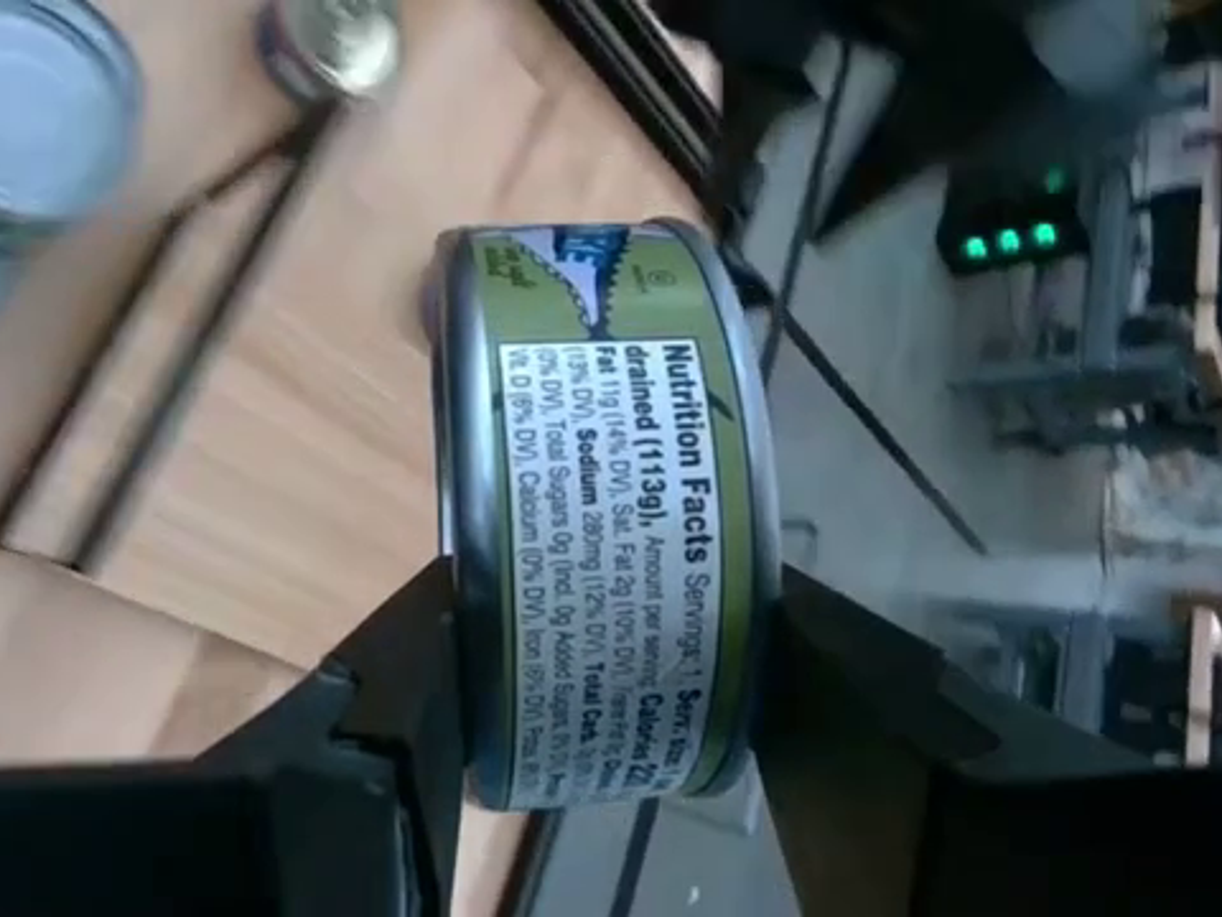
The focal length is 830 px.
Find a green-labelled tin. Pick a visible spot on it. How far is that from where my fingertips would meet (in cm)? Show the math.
Where the fingertips would meet: at (602, 602), depth ≈ 10.9 cm
Green-labelled tin: at (596, 510), depth ≈ 8.8 cm
Ahead = object depth - fingertip depth = 8.8 - 10.9 = -2.1 cm
Right of the fingertips ≈ -0.3 cm
Down from the fingertips ≈ -1.3 cm
Total distance = √(ahead² + right² + down²) = √((-2.1)² + (-0.3)² + (-1.3)²) = 2.5 cm
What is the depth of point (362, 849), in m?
0.05
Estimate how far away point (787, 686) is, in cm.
8.4
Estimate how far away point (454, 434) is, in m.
0.09
